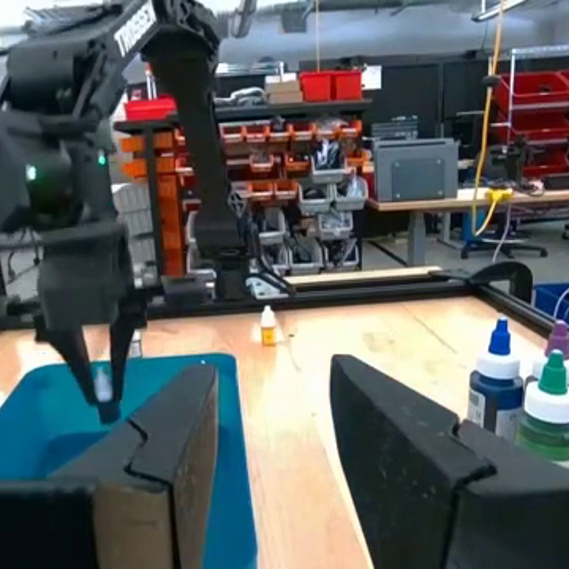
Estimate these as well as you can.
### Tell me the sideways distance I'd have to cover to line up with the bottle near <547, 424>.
0.176 meters to the right

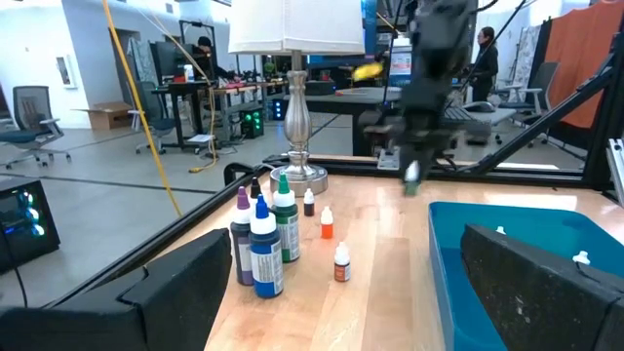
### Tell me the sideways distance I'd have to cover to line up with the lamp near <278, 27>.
0.066 meters to the left

